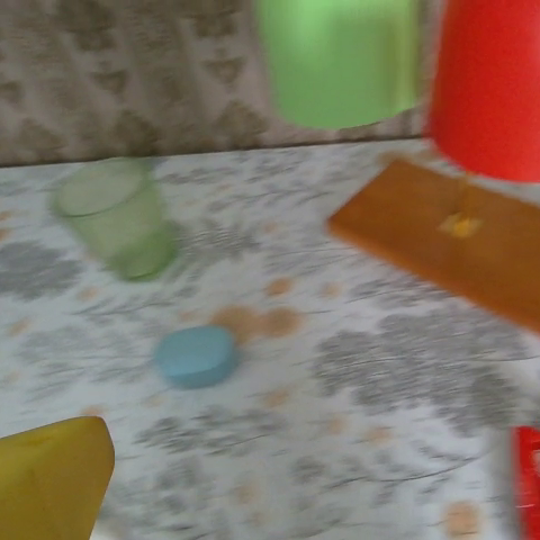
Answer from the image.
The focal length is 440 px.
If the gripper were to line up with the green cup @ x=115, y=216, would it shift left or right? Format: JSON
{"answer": "left"}
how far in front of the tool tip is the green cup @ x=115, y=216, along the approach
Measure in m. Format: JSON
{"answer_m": 0.261}
